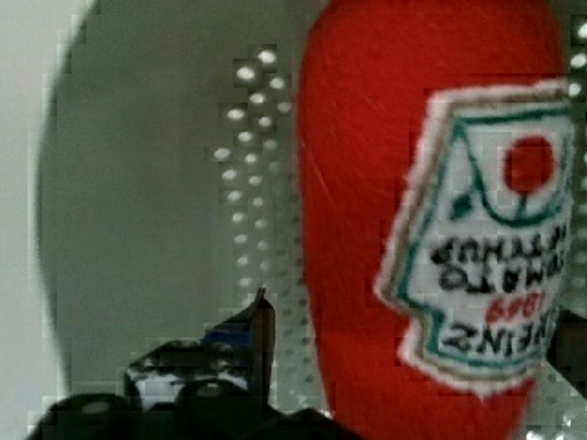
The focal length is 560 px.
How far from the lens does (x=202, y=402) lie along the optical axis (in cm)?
10.0

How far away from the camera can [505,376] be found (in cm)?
14.4

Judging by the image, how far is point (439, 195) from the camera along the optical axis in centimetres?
12.9

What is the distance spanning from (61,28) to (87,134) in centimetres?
2.9

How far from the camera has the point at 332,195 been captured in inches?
5.46

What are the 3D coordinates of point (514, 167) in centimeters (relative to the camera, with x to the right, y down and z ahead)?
(4.9, -1.2, 12.6)

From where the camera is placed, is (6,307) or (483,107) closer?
(483,107)

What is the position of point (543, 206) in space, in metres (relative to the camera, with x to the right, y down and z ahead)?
(0.057, -0.003, 0.130)

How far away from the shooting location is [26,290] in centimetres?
17.6

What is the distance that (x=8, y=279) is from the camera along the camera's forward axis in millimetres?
174

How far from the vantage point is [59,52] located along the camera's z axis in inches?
6.12

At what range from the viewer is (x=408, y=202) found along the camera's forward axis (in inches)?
5.15

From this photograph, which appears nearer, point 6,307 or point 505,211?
point 505,211

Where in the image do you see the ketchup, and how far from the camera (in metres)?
[408, 184], 0.129 metres

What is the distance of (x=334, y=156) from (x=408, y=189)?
0.02 meters

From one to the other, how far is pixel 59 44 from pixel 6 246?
0.06 metres

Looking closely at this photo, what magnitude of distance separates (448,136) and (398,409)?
0.07 meters

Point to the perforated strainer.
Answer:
(263, 184)

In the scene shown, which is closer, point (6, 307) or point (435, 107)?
point (435, 107)
